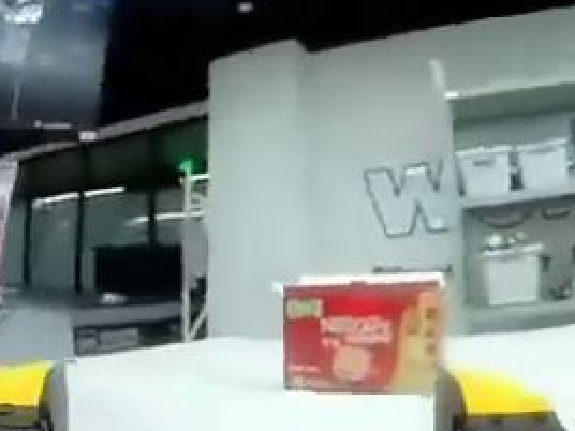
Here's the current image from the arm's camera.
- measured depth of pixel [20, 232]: 4.8 m
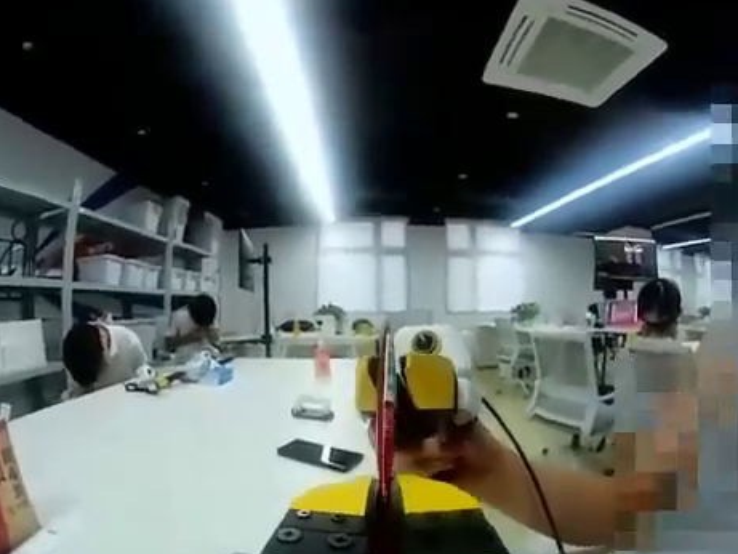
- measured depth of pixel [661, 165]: 2.7 m
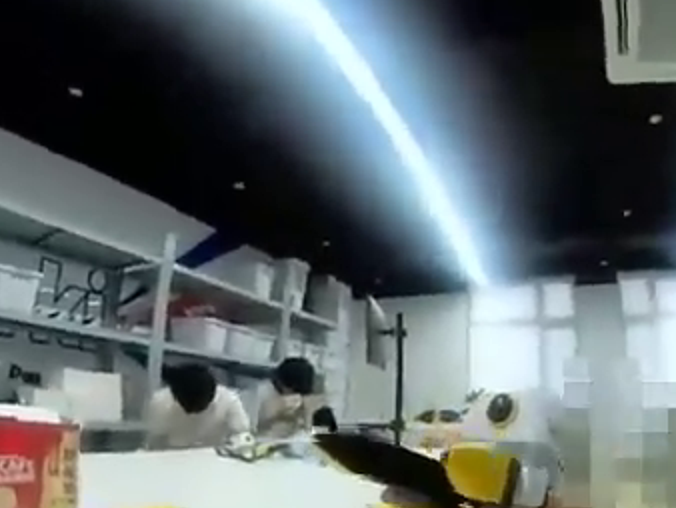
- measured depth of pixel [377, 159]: 3.1 m
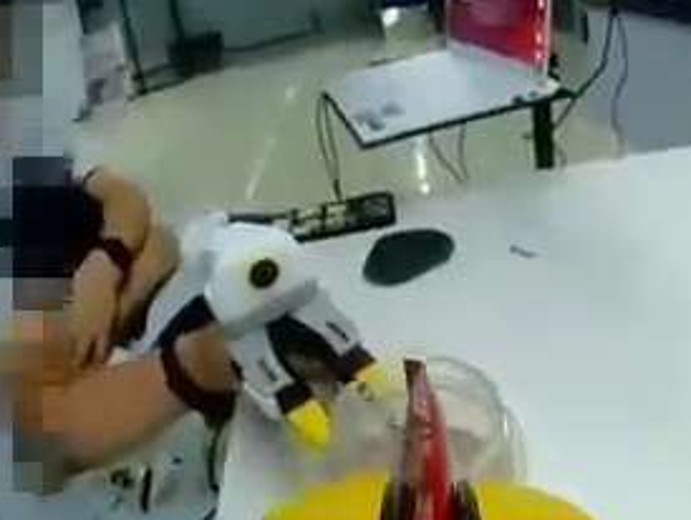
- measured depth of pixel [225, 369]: 0.4 m
